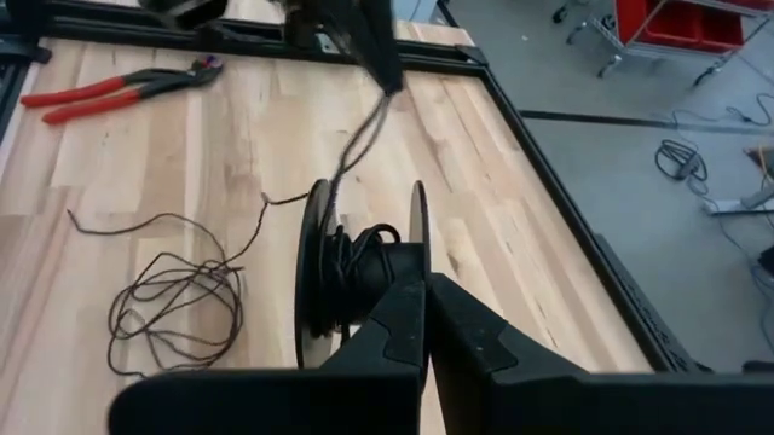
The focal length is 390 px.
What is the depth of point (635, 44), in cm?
267.1
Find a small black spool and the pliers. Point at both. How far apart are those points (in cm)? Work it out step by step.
Small black spool: at (331, 307), depth: about 12.3 cm
Pliers: at (165, 80), depth: about 53.7 cm
Offset in the image plane: about 36.6 cm
Depth offset = 53.7 - 12.3 = 41.4 cm
Straight-line distance = sqrt(offset in the image plane^2 + depth offset^2) = sqrt(36.6^2 + 41.4^2) = 55.3 cm
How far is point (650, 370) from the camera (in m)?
0.492
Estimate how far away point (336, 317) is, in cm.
12.5
